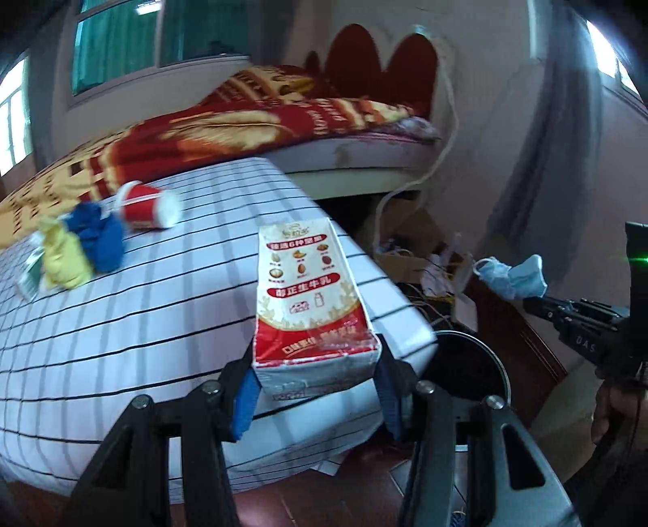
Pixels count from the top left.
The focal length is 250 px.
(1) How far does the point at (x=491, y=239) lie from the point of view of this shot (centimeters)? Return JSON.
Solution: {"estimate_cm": 74.6}
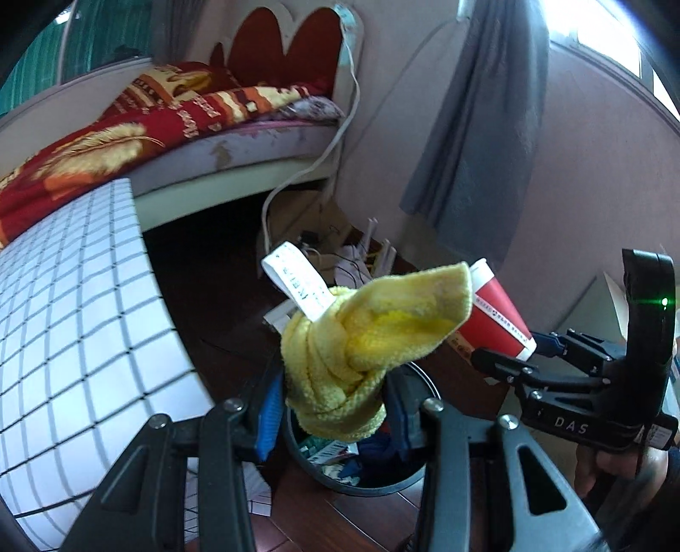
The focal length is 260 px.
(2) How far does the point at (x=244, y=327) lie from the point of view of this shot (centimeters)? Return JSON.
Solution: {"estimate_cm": 69.4}
